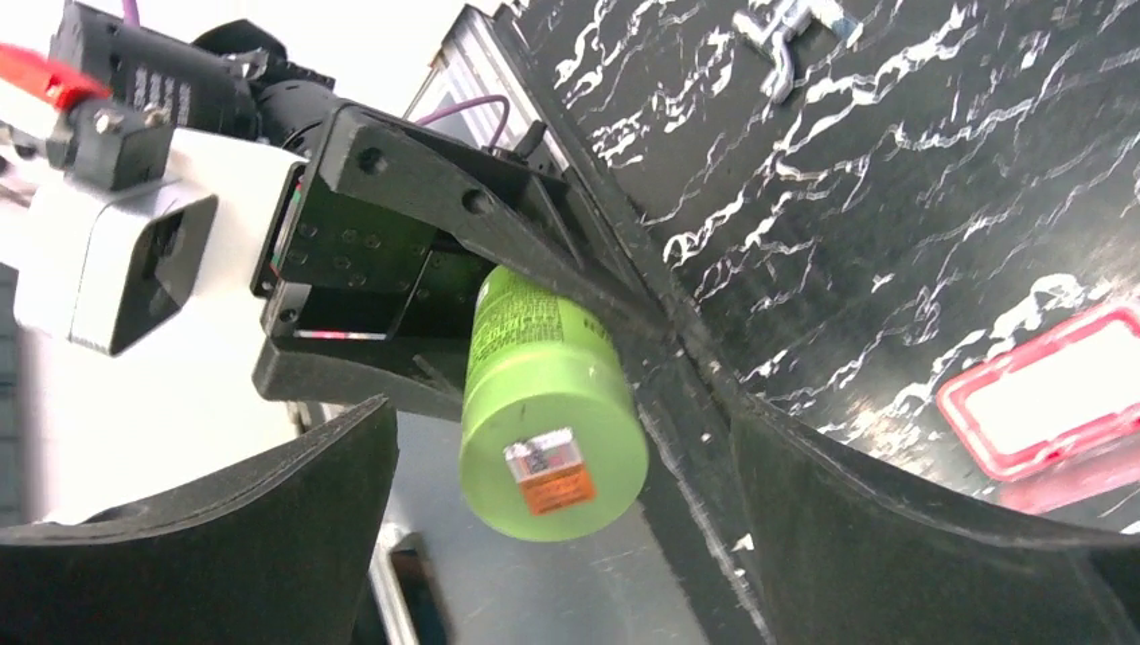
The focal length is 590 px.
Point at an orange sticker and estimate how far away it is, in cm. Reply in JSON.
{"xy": [559, 489], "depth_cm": 15.4}
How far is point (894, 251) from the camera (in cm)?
41.8
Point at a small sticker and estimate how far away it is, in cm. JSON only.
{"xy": [543, 457], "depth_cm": 14.9}
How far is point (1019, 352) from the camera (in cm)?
36.6
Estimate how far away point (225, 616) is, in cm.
7.4
